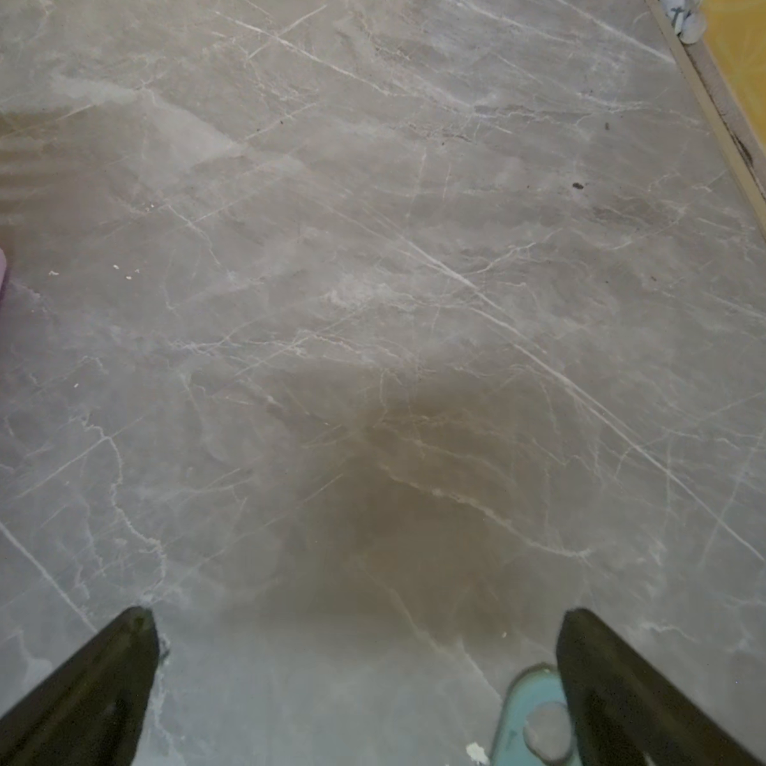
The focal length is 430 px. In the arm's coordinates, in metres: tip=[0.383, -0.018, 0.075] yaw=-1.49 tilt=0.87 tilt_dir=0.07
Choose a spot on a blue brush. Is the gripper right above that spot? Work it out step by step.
Blue brush: pixel (523, 702)
Where the gripper would land: (346, 610)
Gap right in the image: about 0.061 m
Gap up in the image: about -0.027 m
Image right, in the arm's axes = (cos(yaw), sin(yaw)) = (cos(-1.49), sin(-1.49)) = (0.081, -0.997)
Image up, in the arm's axes = (-sin(yaw), cos(yaw)) = (0.997, 0.081)
Move = gap right * image right + gap up * image up = 0.061 * (0.081, -0.997) + (-0.027) * (0.997, 0.081) = (-0.022, -0.063) m
Target = tip + move = (0.383, -0.018) + (-0.022, -0.063) = (0.361, -0.081) m
Length of the move = sqrt((-0.022)^2 + (-0.063)^2) = 0.067 m
Lined up (within 0.02 m)? 0.067 >= 0.02, so no
